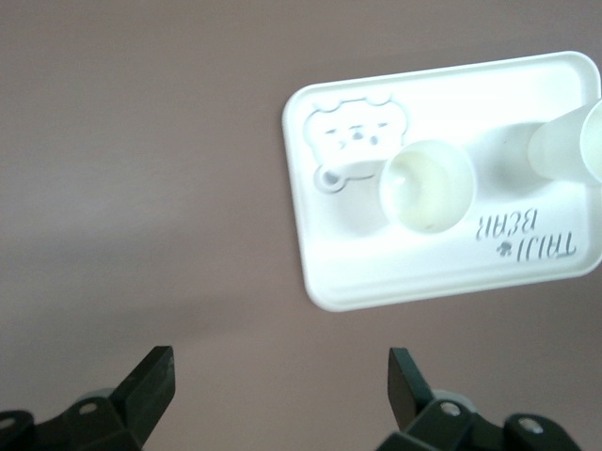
Q: In a straight line, how far is the tray at 530,229 from the fingertips? Report lengths in millimetres. A rough figure will do. Don't use digits.
A: Three hundred twenty-five millimetres.
Q: If I want the fingers aimed exactly at the white cup at 565,146, how do I shift them without going forward? Report lengths in millimetres. A rough figure will do. Don't use digits.
A: Right: two hundred thirty-one millimetres / up: one hundred twenty millimetres.
Q: fingertips to the white cup at 565,146, forward component along the tool axis only? Report lengths in millimetres. A rough figure will do. Don't use digits.
A: One hundred fifty-two millimetres.
